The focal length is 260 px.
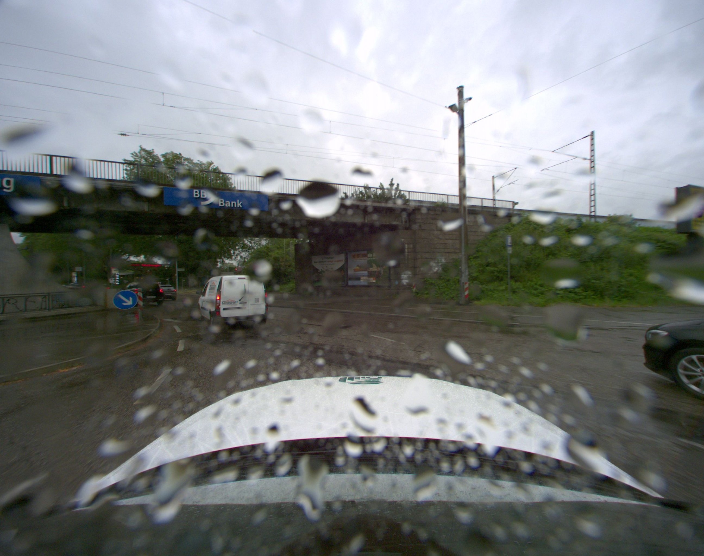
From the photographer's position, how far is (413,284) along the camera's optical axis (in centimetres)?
1785

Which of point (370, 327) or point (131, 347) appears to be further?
point (370, 327)

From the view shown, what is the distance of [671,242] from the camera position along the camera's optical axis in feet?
63.1

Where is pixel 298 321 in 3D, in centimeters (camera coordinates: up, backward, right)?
(-168, -983, -217)

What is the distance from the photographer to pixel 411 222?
18.9 m

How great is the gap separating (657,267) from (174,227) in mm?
28967

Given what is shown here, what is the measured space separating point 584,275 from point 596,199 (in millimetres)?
15772

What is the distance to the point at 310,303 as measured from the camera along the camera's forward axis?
53.2 feet

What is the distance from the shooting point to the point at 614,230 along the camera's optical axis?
2140 cm

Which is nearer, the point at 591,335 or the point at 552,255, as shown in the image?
the point at 591,335

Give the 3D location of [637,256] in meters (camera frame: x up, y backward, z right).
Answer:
(1.06, -14.14, 15.05)

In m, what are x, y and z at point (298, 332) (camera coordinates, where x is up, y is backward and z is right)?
(-1.65, -7.83, -1.75)

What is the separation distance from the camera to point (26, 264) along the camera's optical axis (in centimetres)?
1286

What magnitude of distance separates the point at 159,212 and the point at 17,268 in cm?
661

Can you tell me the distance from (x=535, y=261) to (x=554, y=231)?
4.25 meters

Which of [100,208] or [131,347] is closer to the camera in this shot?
[131,347]

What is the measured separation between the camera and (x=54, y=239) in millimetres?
52287

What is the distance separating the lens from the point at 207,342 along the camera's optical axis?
7693 mm

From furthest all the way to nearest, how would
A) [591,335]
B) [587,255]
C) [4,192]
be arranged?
[587,255] → [4,192] → [591,335]

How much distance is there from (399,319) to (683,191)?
20.0 m

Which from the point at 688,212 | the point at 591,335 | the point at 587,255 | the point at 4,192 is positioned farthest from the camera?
the point at 688,212

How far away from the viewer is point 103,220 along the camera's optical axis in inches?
640

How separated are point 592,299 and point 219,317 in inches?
629
